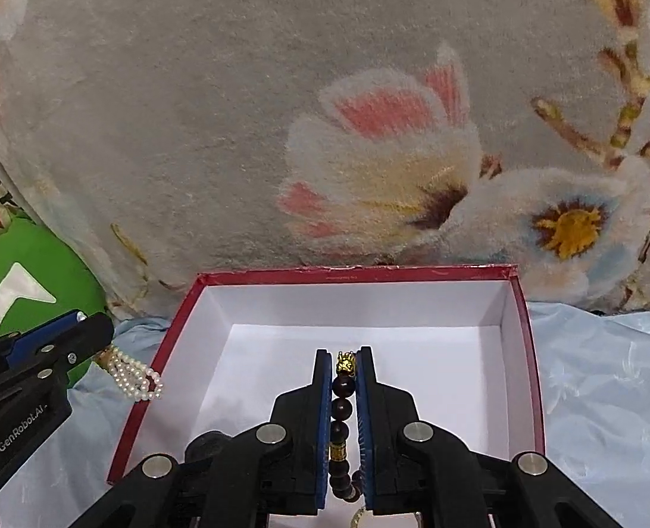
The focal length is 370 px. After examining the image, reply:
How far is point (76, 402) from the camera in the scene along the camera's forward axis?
0.419 metres

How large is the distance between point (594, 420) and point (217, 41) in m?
0.443

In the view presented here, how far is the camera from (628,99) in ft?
0.565

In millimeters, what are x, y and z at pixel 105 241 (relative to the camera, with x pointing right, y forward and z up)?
(-285, 419, 30)

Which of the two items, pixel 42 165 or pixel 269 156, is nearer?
pixel 269 156

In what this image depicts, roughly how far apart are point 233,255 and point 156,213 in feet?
0.318

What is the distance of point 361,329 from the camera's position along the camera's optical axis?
1.290 ft

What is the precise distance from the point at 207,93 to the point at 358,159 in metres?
0.131

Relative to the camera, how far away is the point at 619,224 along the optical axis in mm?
247

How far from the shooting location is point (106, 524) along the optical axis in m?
0.044

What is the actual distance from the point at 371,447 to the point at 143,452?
30.1 cm

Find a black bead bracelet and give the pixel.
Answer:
(343,410)

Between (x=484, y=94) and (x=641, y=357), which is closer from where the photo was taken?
(x=484, y=94)

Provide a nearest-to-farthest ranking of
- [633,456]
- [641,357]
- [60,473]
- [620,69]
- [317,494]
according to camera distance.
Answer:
[317,494] → [620,69] → [633,456] → [641,357] → [60,473]

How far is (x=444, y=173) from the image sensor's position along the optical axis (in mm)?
266

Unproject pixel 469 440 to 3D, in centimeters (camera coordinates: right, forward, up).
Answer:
(12.5, 27.8, -15.4)

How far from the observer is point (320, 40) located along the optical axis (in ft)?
0.692

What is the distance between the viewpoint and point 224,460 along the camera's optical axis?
2.47 inches
